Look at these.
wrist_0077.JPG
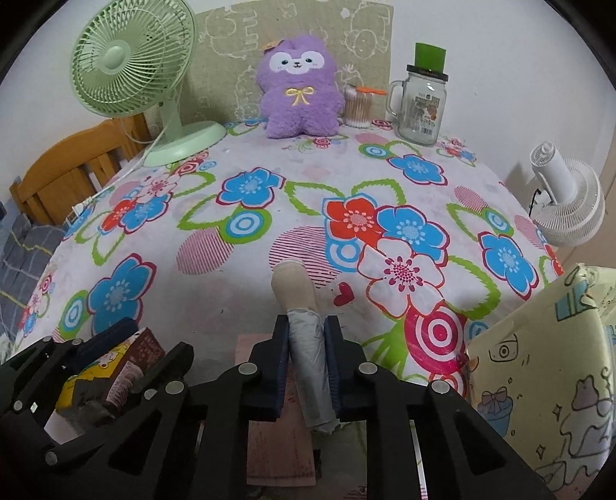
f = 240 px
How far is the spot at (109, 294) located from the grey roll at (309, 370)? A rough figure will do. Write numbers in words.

Nineteen centimetres.

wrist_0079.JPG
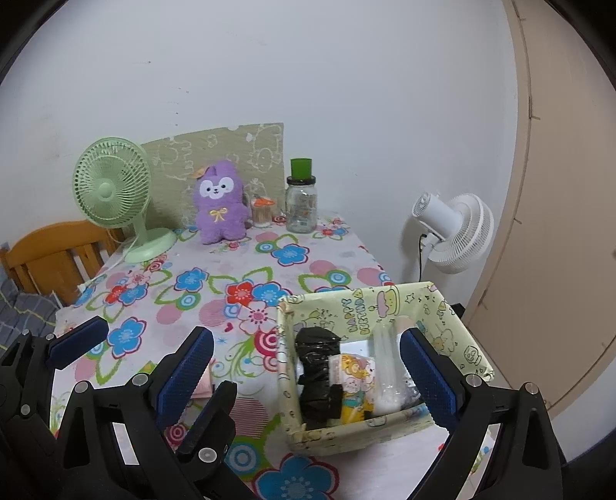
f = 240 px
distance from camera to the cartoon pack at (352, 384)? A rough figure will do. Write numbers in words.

Nineteen centimetres.

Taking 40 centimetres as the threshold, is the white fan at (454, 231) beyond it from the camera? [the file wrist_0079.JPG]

Yes.

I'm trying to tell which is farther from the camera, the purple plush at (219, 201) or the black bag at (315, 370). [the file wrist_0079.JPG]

The purple plush.

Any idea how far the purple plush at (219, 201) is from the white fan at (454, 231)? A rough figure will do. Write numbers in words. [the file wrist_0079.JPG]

Sixty-nine centimetres.

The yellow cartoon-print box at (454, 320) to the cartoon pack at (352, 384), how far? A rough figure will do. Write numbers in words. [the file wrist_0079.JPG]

Thirteen centimetres.

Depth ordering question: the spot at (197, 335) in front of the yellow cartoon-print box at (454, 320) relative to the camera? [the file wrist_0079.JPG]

Yes.

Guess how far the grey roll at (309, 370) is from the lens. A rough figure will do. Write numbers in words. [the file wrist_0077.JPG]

Ten centimetres.

